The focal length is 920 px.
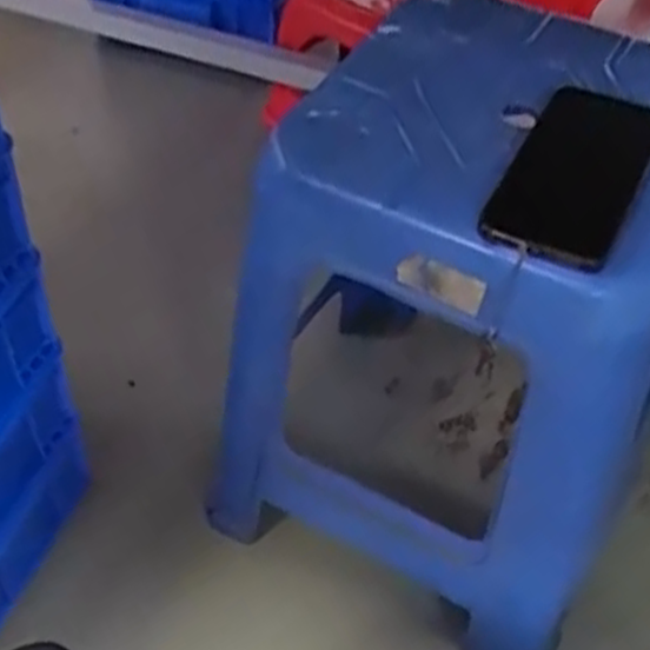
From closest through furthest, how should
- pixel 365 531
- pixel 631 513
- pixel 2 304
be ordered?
pixel 2 304 → pixel 365 531 → pixel 631 513

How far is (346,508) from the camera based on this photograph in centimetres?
79.5

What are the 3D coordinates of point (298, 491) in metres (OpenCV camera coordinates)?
(-0.023, 0.148, 0.803)

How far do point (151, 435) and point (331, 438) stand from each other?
0.666 ft

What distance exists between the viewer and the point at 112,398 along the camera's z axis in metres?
0.995

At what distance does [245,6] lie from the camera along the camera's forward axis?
1.232 m

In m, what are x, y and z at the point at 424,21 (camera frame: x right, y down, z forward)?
(0.071, -0.218, 0.689)

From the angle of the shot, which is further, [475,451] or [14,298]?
[475,451]

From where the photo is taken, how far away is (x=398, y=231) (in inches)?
22.32

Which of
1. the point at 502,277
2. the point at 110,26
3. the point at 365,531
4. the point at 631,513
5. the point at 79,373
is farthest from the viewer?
the point at 110,26

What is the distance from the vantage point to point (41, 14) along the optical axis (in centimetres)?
116.3

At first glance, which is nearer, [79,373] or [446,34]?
[446,34]

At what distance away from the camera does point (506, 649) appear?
2.419 feet

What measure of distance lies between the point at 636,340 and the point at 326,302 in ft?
1.517

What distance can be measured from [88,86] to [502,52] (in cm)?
70.7

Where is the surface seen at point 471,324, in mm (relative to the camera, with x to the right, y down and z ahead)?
(91, 0, 577)

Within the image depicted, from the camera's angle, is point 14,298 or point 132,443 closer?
point 14,298

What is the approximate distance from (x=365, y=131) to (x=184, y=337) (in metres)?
0.462

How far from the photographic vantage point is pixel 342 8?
1158mm

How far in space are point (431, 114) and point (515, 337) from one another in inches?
6.35

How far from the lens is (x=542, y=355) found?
56.5cm

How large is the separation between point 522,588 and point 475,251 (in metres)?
0.284

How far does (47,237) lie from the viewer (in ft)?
3.569
